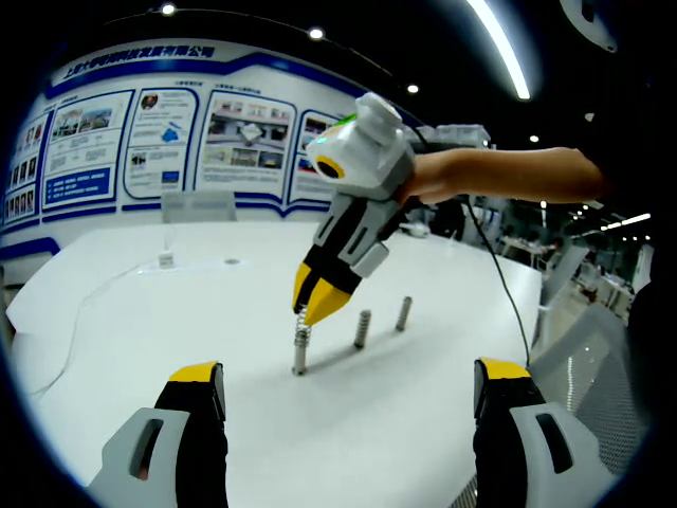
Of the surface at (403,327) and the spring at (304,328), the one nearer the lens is the spring at (304,328).
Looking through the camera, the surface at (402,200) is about 18.7 centimetres away.
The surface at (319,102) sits 210.7 centimetres from the camera.
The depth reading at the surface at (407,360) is 27.6 centimetres.
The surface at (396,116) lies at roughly 14.1 centimetres from the camera.
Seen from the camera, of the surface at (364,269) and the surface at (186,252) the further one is the surface at (186,252).
